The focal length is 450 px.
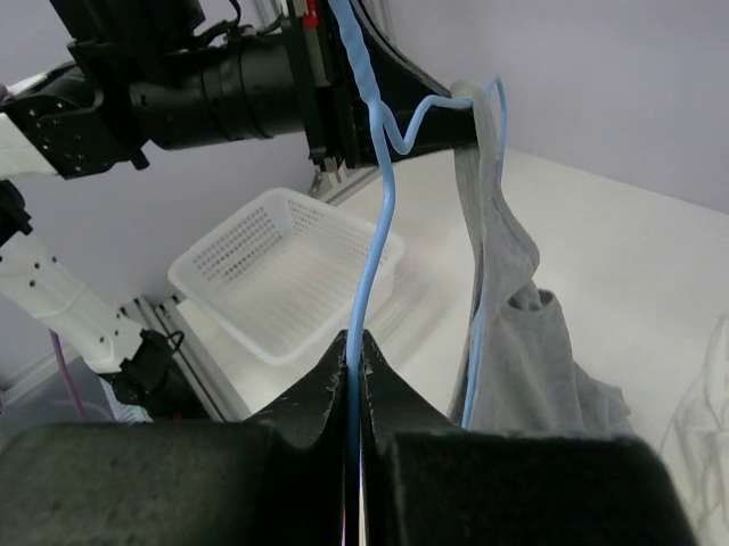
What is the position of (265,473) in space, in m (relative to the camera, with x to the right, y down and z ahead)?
(-0.008, 0.016, 0.036)

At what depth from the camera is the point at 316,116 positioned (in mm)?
236

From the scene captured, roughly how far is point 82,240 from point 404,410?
2.780ft

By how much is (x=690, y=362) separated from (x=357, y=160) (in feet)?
1.650

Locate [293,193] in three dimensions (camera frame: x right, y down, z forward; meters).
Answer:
(-0.129, -0.150, 0.809)

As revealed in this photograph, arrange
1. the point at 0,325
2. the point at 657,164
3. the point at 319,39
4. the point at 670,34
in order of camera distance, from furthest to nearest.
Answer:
the point at 0,325 → the point at 657,164 → the point at 670,34 → the point at 319,39

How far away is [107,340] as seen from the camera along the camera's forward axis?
0.536 m

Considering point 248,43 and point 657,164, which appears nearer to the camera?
point 248,43

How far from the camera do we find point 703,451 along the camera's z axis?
437 millimetres

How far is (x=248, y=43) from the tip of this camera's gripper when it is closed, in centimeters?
18.4

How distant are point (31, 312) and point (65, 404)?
33.3cm

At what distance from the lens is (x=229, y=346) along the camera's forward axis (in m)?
0.736

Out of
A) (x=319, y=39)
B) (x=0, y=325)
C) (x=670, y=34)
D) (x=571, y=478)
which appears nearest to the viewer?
(x=571, y=478)

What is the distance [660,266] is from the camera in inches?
24.60

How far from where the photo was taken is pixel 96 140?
0.270m

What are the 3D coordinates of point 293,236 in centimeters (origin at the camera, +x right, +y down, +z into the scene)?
(-13.7, -7.9, 86.5)

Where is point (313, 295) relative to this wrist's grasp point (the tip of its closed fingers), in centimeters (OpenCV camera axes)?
(-8.2, 1.1, 61.0)

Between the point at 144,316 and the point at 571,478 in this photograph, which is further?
the point at 144,316

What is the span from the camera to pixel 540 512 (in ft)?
0.099

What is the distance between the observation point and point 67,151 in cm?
28.2

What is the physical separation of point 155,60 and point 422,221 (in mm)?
630

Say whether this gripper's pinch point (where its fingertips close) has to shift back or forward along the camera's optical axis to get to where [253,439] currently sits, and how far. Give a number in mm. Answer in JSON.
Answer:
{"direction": "back", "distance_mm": 115}

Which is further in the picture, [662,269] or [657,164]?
[657,164]

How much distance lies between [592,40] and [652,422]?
1.745 ft

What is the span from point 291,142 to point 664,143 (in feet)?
2.189

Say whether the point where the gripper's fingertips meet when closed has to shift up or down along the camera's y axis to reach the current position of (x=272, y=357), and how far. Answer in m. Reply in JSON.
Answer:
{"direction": "down", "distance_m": 0.081}

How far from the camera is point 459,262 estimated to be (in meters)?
0.731
